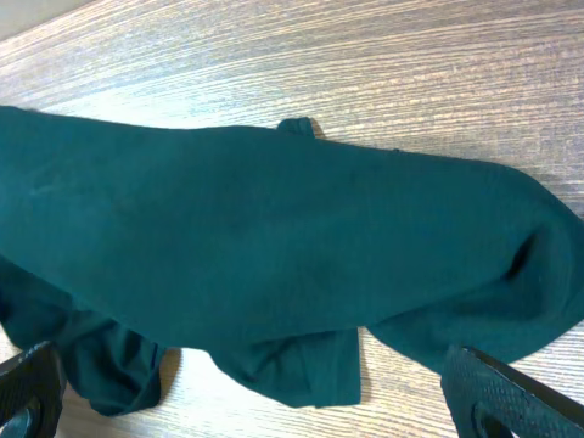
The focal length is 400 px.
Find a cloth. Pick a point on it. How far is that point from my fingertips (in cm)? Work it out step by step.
Where the fingertips would meet: pixel (261, 362), depth ~ 9.5 cm
Cloth: pixel (273, 275), depth ~ 25.5 cm
Forward = object depth - fingertip depth = 25.5 - 9.5 = 16.0 cm
Right of the fingertips ~ 0.7 cm
Down from the fingertips ~ 0.2 cm
Straight-line distance = sqrt(forward**2 + right**2 + down**2) = sqrt(16.0**2 + 0.7**2 + 0.2**2) = 16.0 cm
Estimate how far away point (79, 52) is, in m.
0.390
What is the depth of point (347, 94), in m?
0.265
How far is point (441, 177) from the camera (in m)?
0.217
